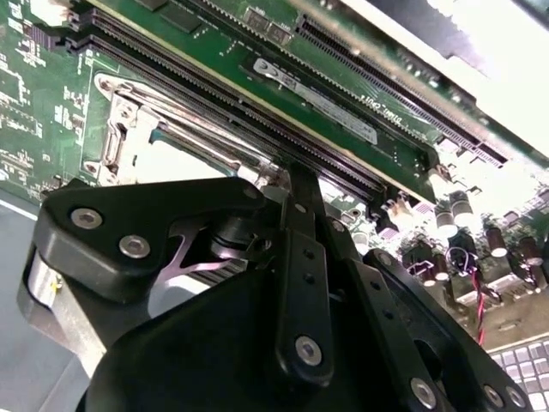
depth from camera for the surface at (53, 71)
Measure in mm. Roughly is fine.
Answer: 146
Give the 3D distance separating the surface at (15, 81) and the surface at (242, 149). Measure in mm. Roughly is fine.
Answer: 109
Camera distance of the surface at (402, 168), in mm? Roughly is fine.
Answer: 116
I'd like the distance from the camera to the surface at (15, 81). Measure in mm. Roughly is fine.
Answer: 154
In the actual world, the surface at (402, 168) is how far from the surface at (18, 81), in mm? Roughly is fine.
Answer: 171
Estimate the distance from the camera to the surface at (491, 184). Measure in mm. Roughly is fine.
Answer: 141
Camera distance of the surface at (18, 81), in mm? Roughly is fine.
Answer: 154
